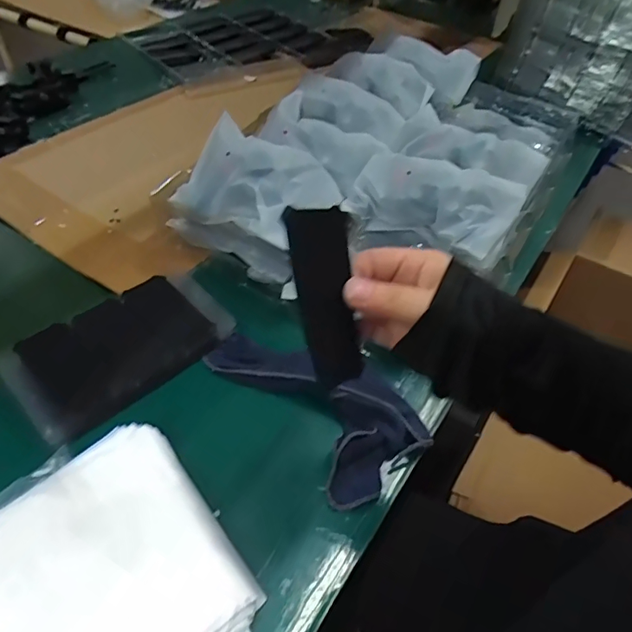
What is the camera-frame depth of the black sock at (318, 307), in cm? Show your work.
Opposite edges: (314, 209), (333, 387)
Actual size across the line of sight ≈ 9.9 cm
Size in the image = √((333 - 314)² + (387 - 209)²) = 179 px
Focal length ≈ 480 px
Depth = focal length · actual size / size in the image = 480 · 9.9 / 179 = 26.5 cm
